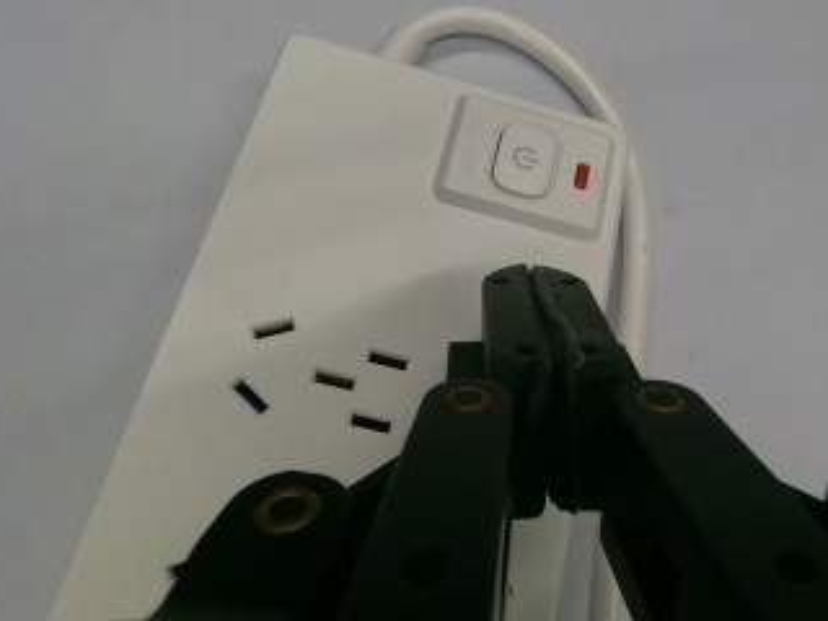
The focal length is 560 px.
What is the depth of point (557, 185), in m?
0.127
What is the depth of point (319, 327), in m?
0.112
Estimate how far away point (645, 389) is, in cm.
7.6
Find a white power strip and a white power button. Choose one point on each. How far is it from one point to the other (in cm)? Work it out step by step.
White power strip: pixel (412, 182), depth ≈ 12.4 cm
White power button: pixel (526, 148), depth ≈ 12.8 cm
Difference in the image plane ≈ 2.7 cm
Depth difference = 12.8 - 12.4 = 0.4 cm
Straight-line distance = √(difference in the image plane² + depth difference²) = √(2.7² + 0.4²) = 2.7 cm
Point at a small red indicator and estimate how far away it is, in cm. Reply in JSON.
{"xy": [580, 166], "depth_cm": 13.0}
